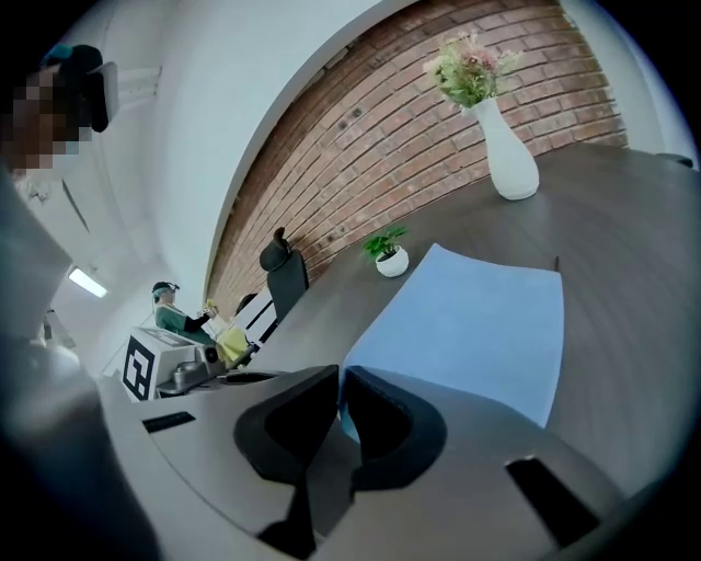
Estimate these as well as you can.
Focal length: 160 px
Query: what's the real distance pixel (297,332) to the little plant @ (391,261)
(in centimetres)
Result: 27.8 centimetres
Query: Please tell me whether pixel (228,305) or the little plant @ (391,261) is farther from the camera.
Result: pixel (228,305)
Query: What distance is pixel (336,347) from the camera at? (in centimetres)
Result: 25.2 centimetres
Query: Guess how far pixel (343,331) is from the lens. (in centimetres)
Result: 27.6 centimetres
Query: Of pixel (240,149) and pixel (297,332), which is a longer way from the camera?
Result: pixel (240,149)
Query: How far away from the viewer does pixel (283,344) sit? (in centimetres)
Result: 38.9 centimetres
